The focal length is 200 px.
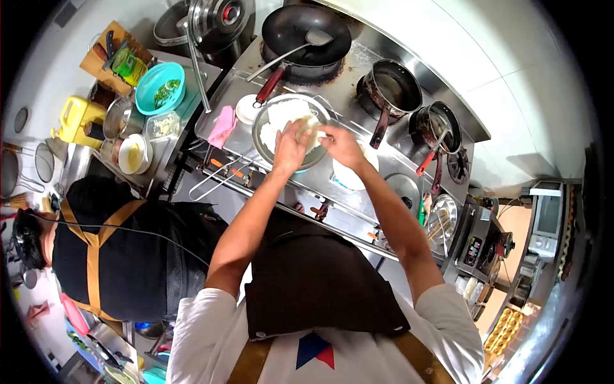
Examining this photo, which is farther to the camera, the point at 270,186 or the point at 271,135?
the point at 271,135

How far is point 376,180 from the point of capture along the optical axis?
39.0 cm

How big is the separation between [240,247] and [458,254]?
3.640ft

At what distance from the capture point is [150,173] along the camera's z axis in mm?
603

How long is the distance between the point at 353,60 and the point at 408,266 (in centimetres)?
79.6

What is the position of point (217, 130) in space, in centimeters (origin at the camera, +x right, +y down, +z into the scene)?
(-29.4, -22.8, 64.1)

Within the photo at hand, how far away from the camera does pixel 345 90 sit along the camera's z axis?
2.246ft

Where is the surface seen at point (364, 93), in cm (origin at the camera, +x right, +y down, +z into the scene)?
(24.7, -37.8, 64.5)

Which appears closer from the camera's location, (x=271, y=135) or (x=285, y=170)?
(x=285, y=170)

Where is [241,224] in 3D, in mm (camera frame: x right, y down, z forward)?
(-115, 62, 377)

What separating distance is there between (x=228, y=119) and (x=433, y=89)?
98.4cm

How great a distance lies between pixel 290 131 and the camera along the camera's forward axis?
44.4cm

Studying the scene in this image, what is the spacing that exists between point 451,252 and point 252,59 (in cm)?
131.5

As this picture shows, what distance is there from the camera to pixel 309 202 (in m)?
1.400

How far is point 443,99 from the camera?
725 millimetres

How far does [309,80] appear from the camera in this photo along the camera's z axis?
2.111ft

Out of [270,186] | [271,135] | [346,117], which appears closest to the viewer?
[270,186]

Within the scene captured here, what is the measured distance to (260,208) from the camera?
39.7cm

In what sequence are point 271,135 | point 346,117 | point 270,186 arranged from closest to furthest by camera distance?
point 270,186
point 271,135
point 346,117

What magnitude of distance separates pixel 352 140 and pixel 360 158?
4.4cm

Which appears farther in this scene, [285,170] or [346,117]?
[346,117]

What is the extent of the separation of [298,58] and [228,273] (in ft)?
2.554

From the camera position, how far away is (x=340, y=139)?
0.420m
